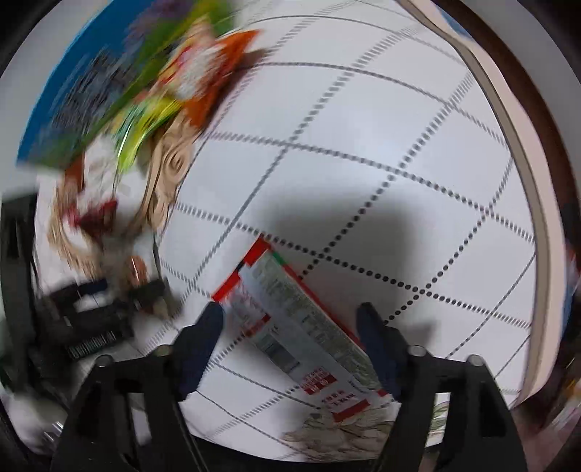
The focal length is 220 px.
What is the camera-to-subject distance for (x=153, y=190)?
0.532 feet

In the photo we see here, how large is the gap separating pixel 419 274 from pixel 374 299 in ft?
0.101

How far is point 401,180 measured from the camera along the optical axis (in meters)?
0.111

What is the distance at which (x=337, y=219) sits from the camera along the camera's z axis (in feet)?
0.410

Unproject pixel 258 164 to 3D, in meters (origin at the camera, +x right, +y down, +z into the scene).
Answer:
(-0.020, -0.052, 0.135)

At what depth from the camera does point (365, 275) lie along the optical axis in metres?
0.123

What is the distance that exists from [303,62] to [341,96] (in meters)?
0.039

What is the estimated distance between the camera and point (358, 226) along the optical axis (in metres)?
0.122

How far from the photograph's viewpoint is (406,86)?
9.9cm

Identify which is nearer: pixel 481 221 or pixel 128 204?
pixel 481 221

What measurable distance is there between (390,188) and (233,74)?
143mm

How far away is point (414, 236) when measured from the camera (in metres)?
0.113

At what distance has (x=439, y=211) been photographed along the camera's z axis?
4.17 inches

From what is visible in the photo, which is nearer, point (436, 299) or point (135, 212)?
point (436, 299)

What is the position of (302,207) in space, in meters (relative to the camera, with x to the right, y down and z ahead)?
(0.007, -0.023, 0.130)

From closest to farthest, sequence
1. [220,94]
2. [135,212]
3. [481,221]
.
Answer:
[481,221] < [220,94] < [135,212]

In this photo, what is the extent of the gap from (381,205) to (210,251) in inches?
4.57
